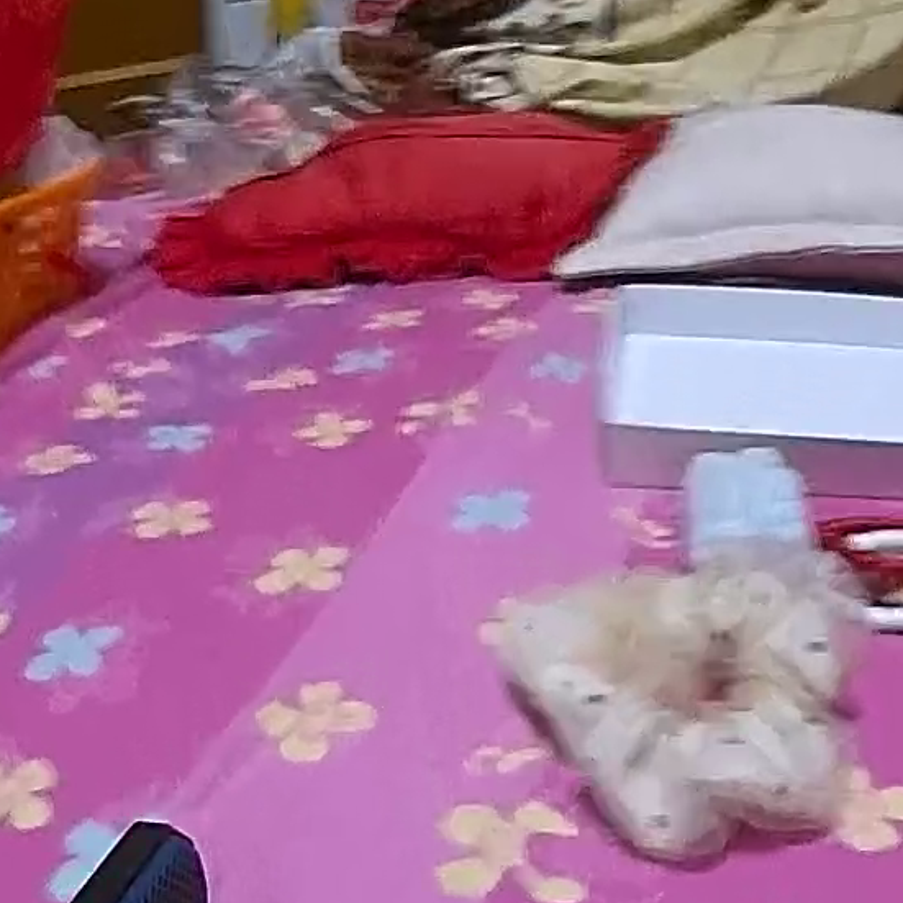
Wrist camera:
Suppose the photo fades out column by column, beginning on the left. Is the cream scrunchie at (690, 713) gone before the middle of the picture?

no

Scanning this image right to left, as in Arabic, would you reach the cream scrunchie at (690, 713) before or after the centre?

before

